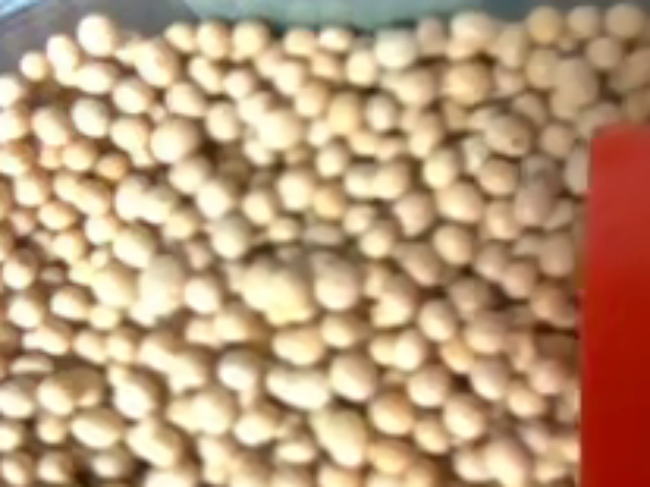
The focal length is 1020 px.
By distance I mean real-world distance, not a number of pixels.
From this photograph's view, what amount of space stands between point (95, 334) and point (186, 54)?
0.048m

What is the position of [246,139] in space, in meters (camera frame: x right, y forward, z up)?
(-0.012, 0.177, 0.017)

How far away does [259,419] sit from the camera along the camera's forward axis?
16.8cm

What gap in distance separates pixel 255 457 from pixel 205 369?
0.016 m

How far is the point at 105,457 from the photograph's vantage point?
0.575 feet

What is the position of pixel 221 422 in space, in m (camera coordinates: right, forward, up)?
(-0.016, 0.170, -0.029)

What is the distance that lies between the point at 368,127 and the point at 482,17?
0.084 ft

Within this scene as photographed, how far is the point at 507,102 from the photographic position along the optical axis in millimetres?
165

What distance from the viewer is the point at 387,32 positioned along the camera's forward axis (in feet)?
0.561

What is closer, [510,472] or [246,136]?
[510,472]

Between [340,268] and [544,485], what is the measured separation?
4.7 centimetres

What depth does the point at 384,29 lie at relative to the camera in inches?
6.77

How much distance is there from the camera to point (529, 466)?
155 millimetres

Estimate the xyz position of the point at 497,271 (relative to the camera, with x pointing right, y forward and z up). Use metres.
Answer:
(0.027, 0.160, -0.004)

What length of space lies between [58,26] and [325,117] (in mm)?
42

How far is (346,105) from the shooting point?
17.3cm

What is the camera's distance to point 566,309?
15.5cm

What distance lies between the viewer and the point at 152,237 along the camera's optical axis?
0.577 ft

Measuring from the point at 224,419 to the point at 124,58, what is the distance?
60mm
